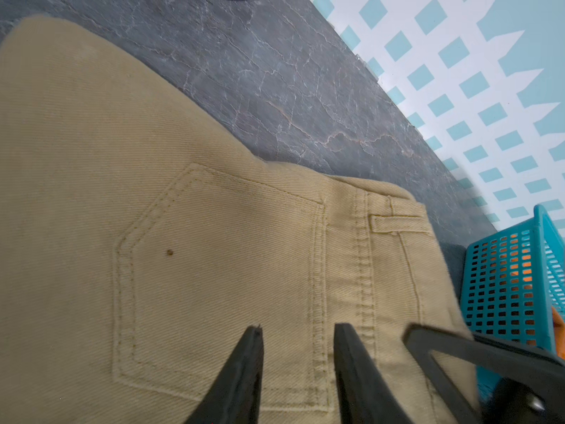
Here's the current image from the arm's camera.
Q: How far left or right should I steer the arm to line up with the teal basket located at (514, 267)?
(A) left 287 mm
(B) right 287 mm
A: B
Q: Robot, how far forward along the approach axis is the cloth located at (135, 242) from your fingertips?
(A) 26 mm
(B) 6 mm
(C) 13 mm
(D) 53 mm
A: D
Q: For alignment with the cloth located at (135, 242), how should the TCP move across and up or down in its own frame?
(A) left 94 mm and up 8 mm
(B) right 94 mm and up 8 mm
A: A
